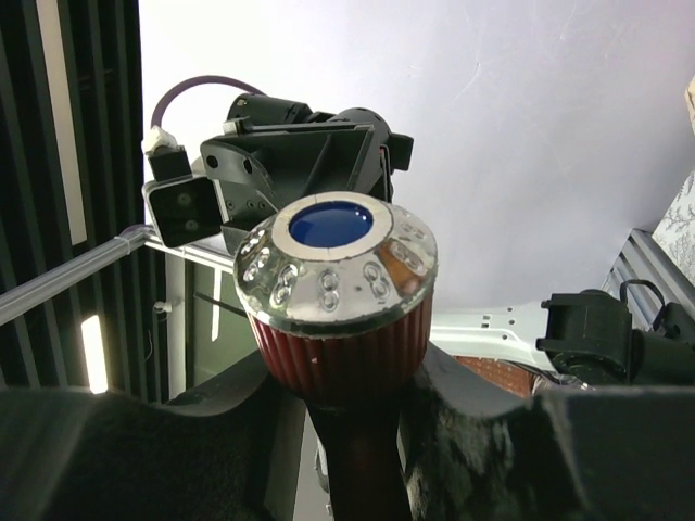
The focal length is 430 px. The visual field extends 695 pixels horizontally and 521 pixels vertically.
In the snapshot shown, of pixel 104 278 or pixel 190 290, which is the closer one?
pixel 104 278

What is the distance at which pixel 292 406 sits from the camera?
11.0cm

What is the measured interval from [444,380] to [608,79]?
26.40 inches

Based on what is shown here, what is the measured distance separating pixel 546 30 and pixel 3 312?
91.9 centimetres

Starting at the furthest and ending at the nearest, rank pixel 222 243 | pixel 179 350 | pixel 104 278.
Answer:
1. pixel 179 350
2. pixel 104 278
3. pixel 222 243

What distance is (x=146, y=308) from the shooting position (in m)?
2.913

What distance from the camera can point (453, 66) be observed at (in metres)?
0.637

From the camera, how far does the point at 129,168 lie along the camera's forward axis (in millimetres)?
2305

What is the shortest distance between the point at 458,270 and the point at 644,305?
0.299 metres

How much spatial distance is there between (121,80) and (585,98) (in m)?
2.181

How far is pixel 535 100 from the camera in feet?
2.050

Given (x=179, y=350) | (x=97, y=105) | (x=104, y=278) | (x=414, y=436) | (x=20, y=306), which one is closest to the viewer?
(x=414, y=436)

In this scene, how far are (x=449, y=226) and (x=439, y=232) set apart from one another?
0.021m

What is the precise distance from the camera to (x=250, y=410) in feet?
0.237

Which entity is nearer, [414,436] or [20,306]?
[414,436]

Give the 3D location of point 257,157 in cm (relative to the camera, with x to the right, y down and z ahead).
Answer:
(-4.7, -5.4, 21.2)

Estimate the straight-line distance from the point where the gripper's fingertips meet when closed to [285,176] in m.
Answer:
0.092

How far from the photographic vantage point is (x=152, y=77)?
30.89 inches

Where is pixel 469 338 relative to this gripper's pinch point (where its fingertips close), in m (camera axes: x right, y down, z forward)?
(0.133, 0.063, 0.326)

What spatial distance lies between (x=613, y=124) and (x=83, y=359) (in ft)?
9.262

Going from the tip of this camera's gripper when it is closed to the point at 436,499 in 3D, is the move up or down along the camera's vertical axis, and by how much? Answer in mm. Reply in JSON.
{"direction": "down", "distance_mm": 24}

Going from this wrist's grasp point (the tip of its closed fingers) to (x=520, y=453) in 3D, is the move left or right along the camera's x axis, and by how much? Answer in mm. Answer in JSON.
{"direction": "right", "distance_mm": 19}

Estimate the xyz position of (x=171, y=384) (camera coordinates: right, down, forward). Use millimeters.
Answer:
(-1445, 957, 3385)

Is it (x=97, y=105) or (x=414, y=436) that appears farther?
(x=97, y=105)

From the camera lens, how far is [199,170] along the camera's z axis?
0.890 ft

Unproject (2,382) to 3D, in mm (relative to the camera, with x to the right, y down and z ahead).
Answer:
(-1783, 600, 2148)

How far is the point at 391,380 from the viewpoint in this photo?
81 millimetres
